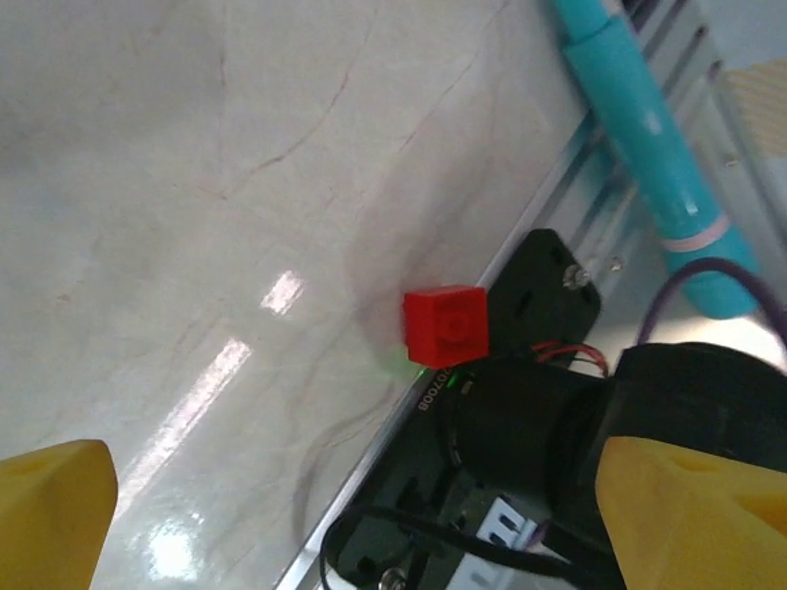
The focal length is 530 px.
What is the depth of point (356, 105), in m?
0.228
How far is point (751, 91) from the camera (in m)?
0.381
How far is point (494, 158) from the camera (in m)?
0.271
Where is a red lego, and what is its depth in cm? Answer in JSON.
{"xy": [447, 318], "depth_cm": 23.1}
